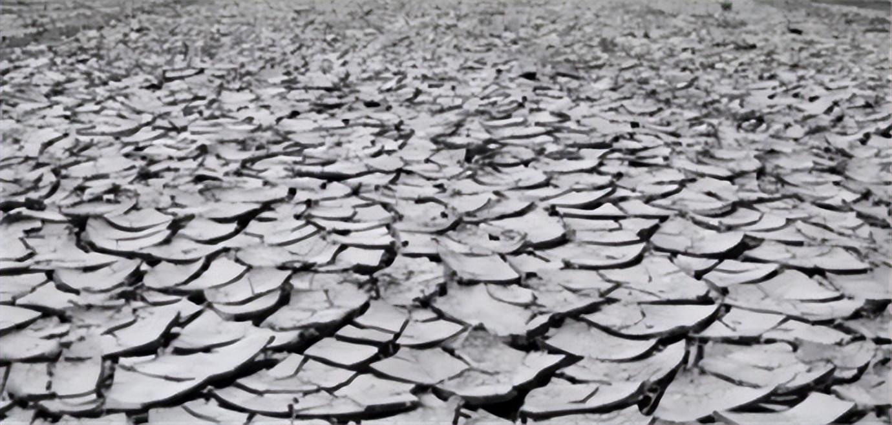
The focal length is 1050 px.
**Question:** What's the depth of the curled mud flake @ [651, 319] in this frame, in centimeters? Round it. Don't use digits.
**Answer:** One hundred sixty-three centimetres.

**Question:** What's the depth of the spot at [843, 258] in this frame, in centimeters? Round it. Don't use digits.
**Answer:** One hundred eighty-two centimetres.

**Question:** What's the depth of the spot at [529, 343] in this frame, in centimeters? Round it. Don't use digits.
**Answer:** One hundred fifty-eight centimetres.

